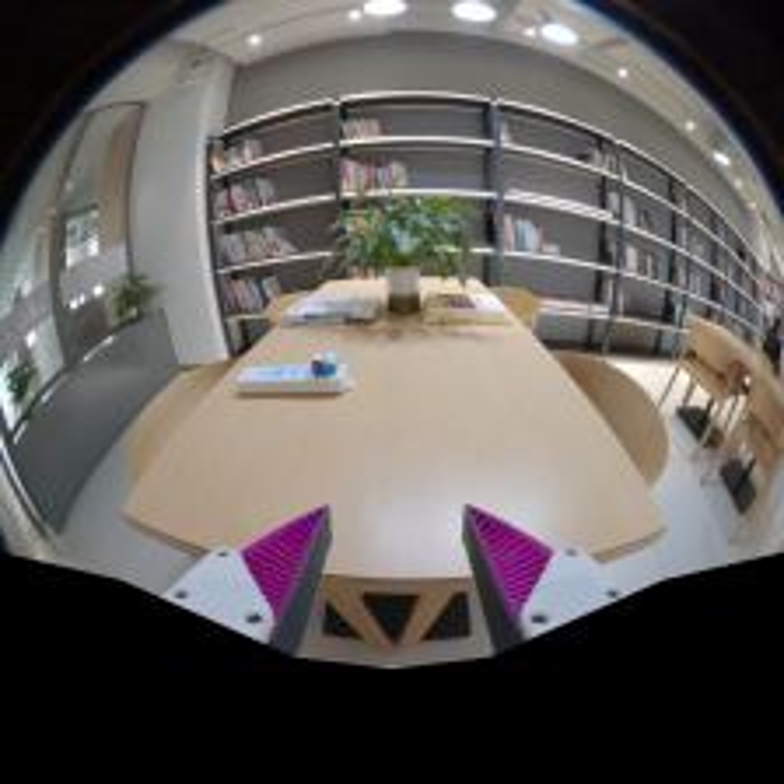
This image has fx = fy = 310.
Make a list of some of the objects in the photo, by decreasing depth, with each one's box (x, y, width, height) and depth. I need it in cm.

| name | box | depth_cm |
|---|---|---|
| wooden chair | [262, 290, 50, 36] | 115.4 |
| wooden chair | [490, 287, 52, 45] | 107.3 |
| book | [280, 294, 102, 32] | 81.5 |
| book | [424, 294, 90, 32] | 73.9 |
| green potted plant | [326, 189, 154, 126] | 61.8 |
| wooden chair | [130, 360, 104, 123] | 51.7 |
| white power strip | [234, 364, 120, 32] | 48.1 |
| wooden chair | [553, 354, 115, 132] | 47.7 |
| small blue cube | [312, 354, 28, 24] | 46.6 |

